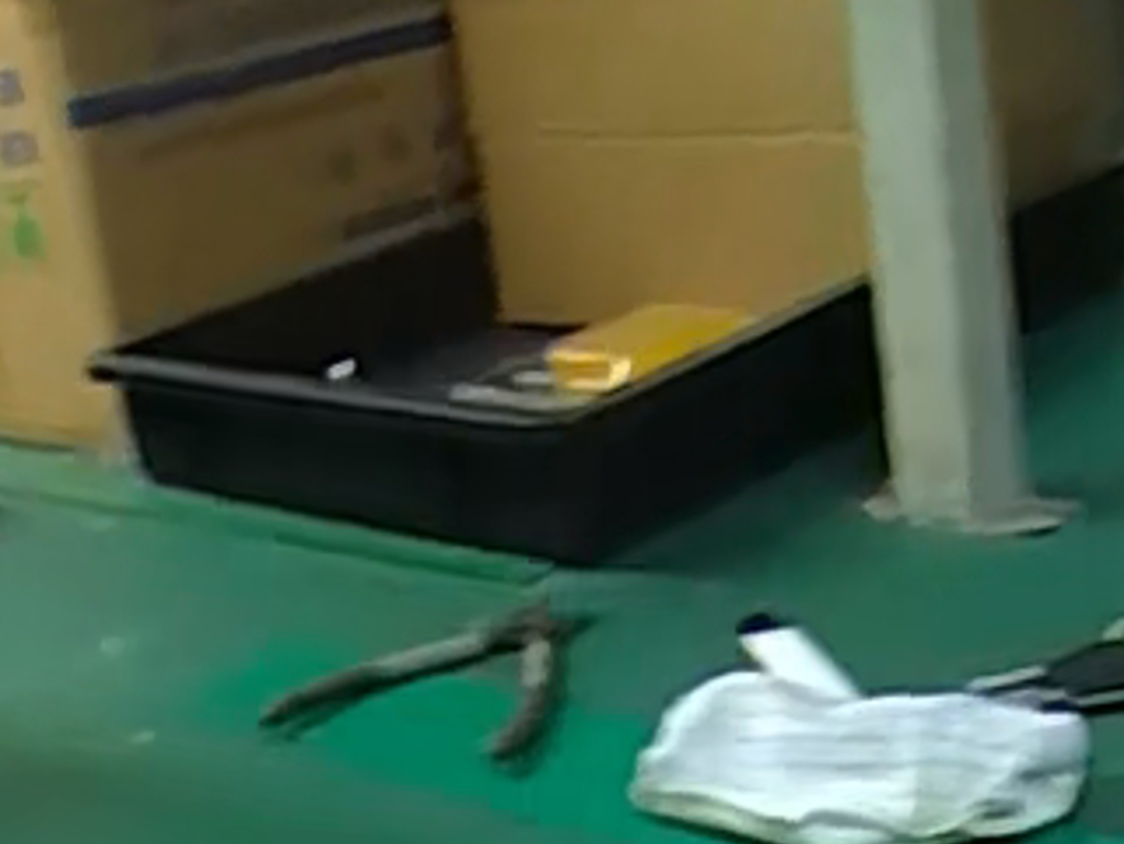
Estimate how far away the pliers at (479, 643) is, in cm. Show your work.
Edge pixels: (268, 730), (585, 618)
Physical span across the view ~ 13.3 cm
Span in the image = sqrt((585 - 268)**2 + (730 - 618)**2) = 336 px
Focal length ~ 1960 px
Distance from the camera = focal length * physical span / span in the image = 1960 * 13.3 / 336 = 77.6 cm
